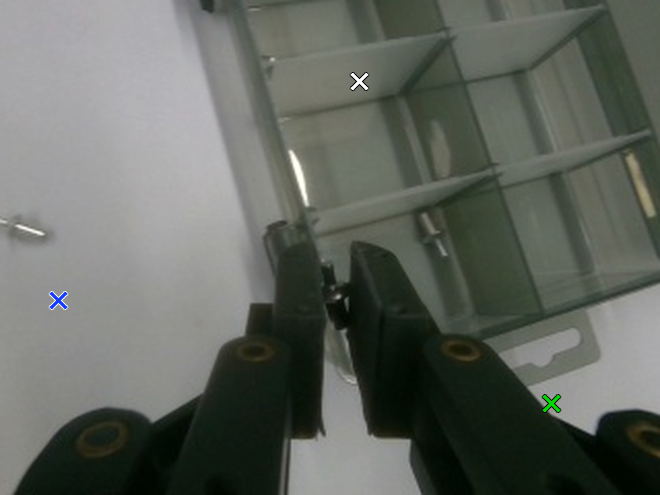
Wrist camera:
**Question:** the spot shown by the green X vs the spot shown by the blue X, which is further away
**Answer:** The spot shown by the green X, it's more distant.

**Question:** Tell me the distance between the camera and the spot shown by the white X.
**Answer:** I'd say 16.4 centimeters.

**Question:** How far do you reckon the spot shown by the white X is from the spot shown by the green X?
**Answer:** The distance is about 14.8 centimeters.

